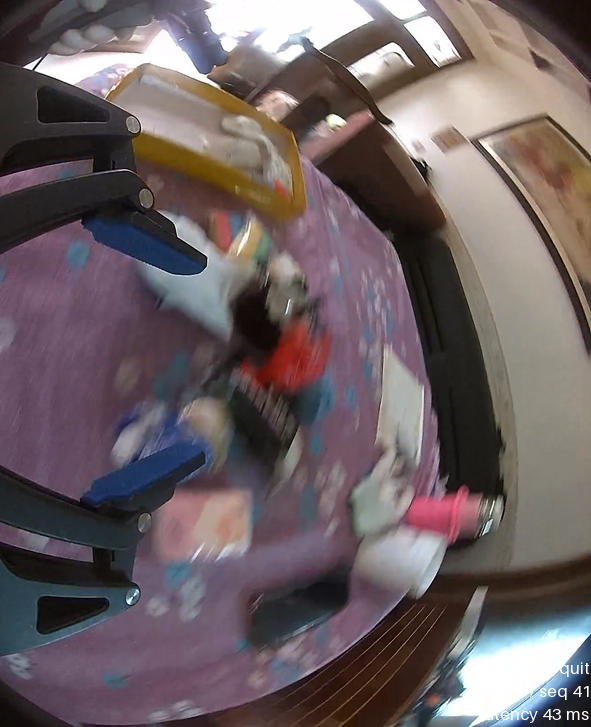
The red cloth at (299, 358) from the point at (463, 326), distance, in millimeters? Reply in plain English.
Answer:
Straight line: 1453 millimetres.
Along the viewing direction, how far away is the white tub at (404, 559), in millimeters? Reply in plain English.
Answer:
Around 250 millimetres.
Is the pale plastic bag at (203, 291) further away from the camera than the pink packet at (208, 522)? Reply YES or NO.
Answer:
YES
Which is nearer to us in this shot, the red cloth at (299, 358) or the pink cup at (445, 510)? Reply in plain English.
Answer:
Should be the red cloth.
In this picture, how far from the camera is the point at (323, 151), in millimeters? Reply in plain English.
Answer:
I'd estimate 1112 millimetres.
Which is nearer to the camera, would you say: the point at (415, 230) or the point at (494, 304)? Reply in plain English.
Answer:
The closer one is the point at (494, 304).
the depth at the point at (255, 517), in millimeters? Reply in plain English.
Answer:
Roughly 226 millimetres.
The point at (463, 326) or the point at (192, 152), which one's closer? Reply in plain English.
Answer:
The point at (192, 152) is in front.
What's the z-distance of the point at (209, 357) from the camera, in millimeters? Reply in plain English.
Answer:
I'd say 240 millimetres.
